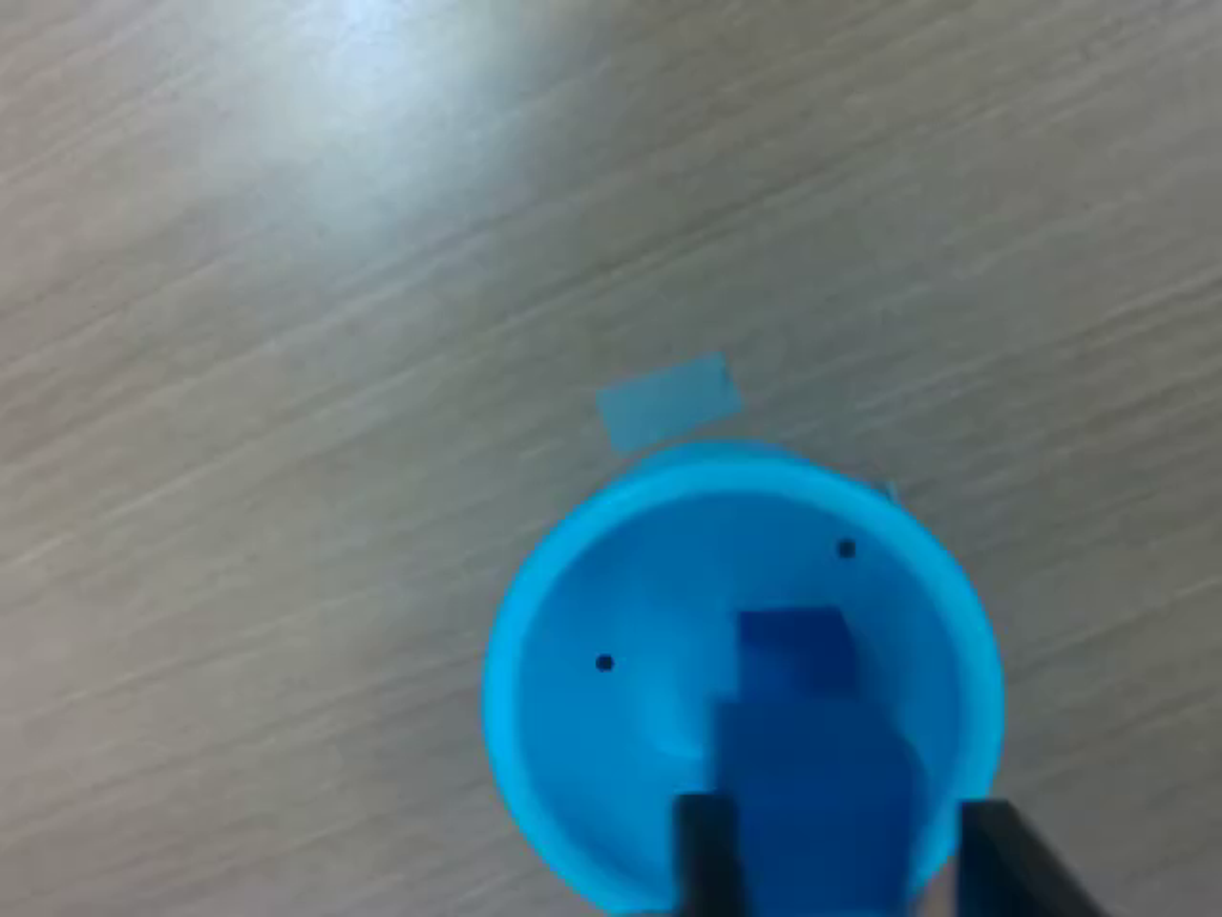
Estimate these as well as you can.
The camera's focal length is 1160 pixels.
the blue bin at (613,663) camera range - 29.4 centimeters.
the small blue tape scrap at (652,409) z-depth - 28.9 centimeters.
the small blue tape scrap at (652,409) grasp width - 1.7 centimeters.
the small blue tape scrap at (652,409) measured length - 3.3 centimeters.
